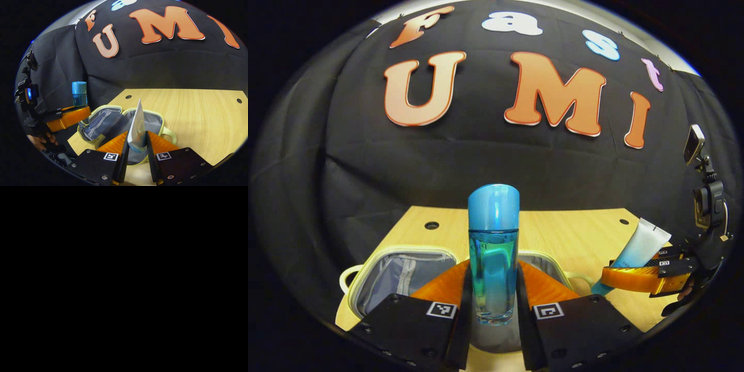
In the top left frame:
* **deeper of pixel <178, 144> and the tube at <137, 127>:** Pixel <178, 144>
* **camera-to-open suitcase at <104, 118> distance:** 451 mm
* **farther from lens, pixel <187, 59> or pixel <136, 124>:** Pixel <187, 59>
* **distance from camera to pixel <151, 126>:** 321 mm
